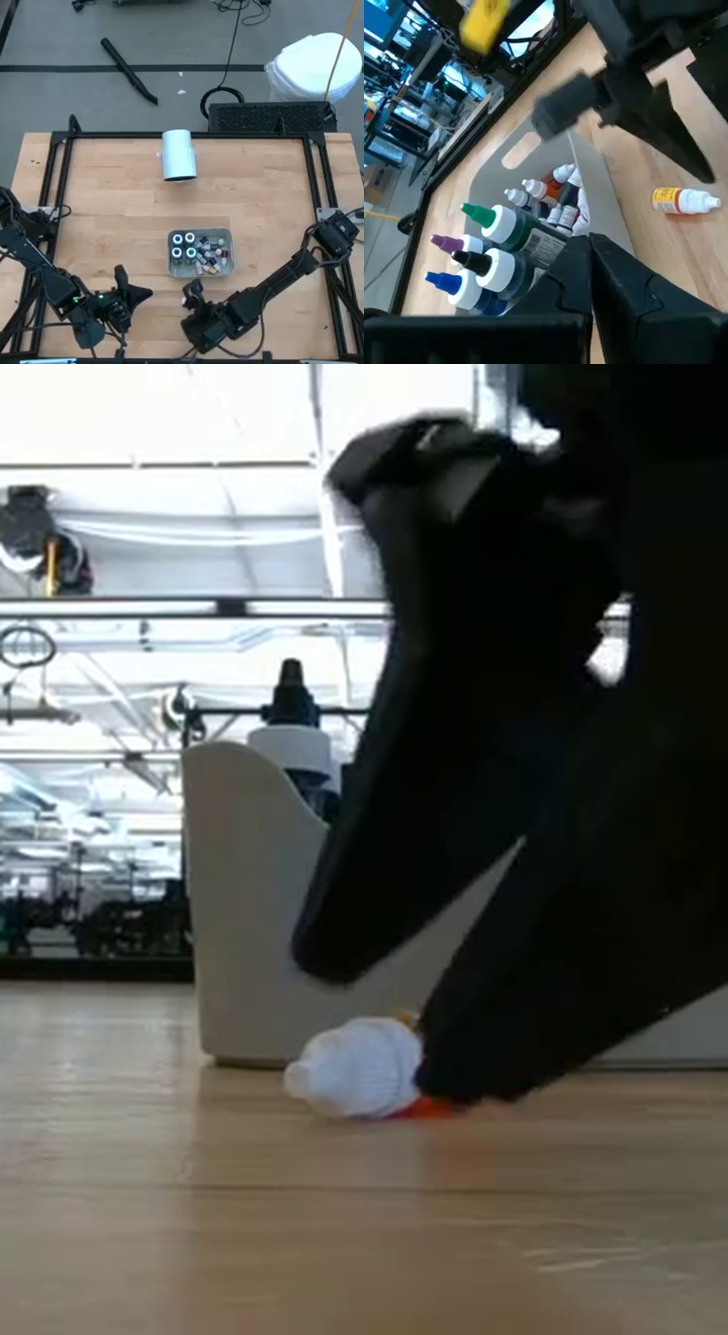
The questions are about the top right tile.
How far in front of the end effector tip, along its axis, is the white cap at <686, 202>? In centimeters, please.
Around 11.3 centimeters.
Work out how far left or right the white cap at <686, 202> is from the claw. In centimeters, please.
8.1 centimeters right.
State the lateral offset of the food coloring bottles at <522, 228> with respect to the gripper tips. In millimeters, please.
35 millimeters left.
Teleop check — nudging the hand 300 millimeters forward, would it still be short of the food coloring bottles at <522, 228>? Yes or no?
No.
